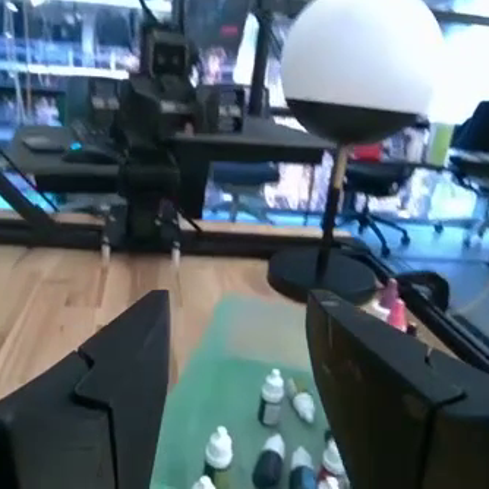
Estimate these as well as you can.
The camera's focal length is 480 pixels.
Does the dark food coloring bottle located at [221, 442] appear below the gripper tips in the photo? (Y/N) Y.
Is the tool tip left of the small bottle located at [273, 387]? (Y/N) Y
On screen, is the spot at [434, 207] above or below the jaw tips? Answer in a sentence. The spot at [434, 207] appears above the jaw tips in the picture.
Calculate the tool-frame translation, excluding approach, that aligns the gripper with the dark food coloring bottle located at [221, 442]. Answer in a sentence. The gripper should go 7 mm right and 201 mm down.
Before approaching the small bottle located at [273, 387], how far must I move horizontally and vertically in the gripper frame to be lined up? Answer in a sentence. The alignment correction needed for the small bottle located at [273, 387] in the gripper's frame is 54 mm right and 210 mm down.
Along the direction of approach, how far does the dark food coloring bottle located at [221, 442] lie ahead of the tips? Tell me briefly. Around 158 mm to go.
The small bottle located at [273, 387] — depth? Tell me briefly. 396 mm or so.
